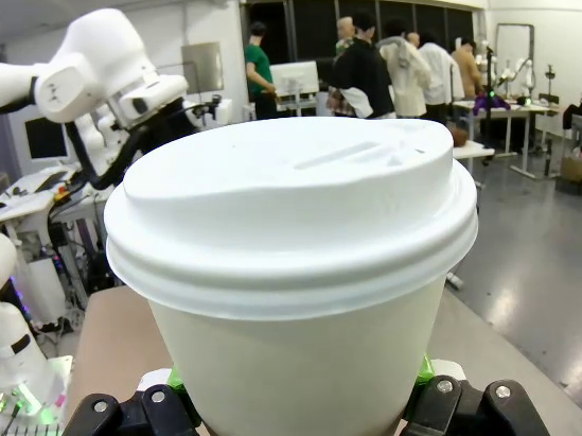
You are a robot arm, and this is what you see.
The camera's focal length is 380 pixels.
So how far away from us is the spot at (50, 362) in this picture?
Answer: 0.84 m
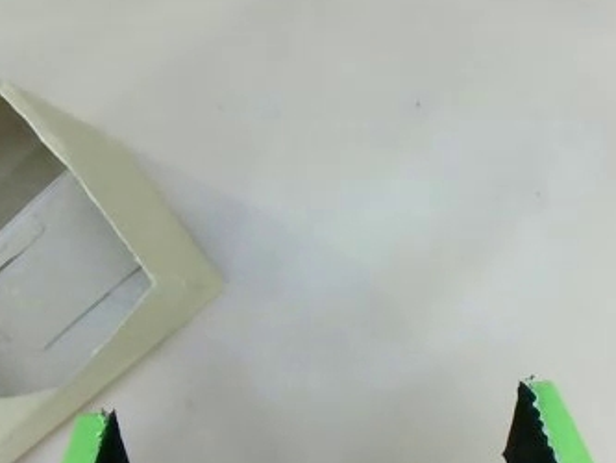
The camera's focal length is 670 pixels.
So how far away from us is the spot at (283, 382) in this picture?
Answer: 0.26 m
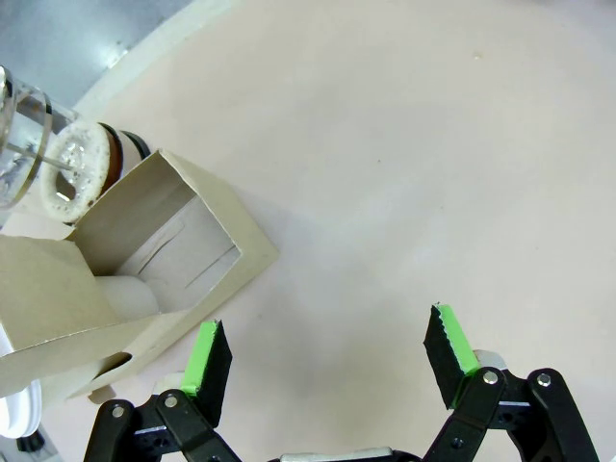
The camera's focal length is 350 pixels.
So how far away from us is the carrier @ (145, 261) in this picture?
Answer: 0.28 m
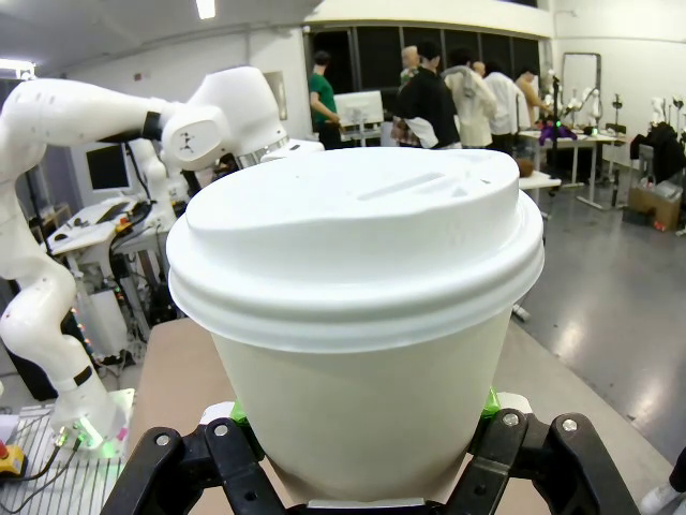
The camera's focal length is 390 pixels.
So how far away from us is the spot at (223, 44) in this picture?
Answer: 5.26 m
